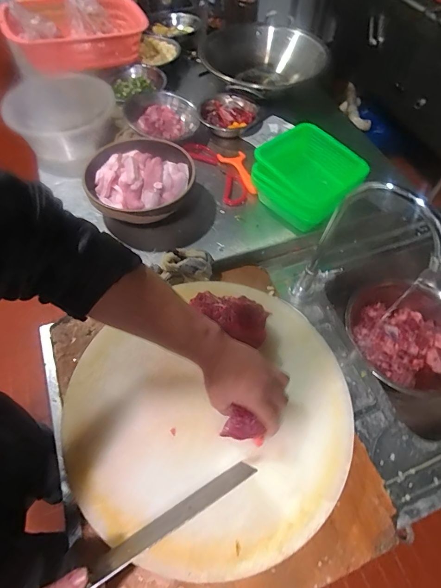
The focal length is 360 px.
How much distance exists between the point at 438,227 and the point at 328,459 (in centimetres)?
33.7

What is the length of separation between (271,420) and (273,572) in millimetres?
195

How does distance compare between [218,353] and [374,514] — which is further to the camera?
[374,514]

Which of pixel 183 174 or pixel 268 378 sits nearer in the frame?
pixel 268 378

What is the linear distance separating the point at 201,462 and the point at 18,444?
0.33 m

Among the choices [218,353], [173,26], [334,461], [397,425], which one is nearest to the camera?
[218,353]

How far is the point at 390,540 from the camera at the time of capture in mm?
482

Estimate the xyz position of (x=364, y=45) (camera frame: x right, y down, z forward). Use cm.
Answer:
(75.6, -130.2, 186.2)

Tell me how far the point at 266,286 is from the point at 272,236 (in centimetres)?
11.4

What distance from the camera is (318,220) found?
676 mm

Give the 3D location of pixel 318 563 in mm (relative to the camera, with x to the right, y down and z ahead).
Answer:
(129, 354, 467)

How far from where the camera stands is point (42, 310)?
671 mm

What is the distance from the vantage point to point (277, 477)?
1.551ft

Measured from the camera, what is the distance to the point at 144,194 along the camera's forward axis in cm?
69.4

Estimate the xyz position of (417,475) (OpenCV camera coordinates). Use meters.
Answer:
(0.308, 0.284, 0.556)

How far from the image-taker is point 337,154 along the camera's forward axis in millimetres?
747

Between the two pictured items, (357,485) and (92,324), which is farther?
(92,324)

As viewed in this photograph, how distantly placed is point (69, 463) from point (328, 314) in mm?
512

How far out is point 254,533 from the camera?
0.44 meters

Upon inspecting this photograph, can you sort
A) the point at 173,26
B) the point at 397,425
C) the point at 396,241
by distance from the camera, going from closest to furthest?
the point at 397,425
the point at 396,241
the point at 173,26

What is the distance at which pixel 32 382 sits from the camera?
611 millimetres

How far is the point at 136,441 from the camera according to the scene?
497mm

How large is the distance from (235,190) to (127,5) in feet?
2.20
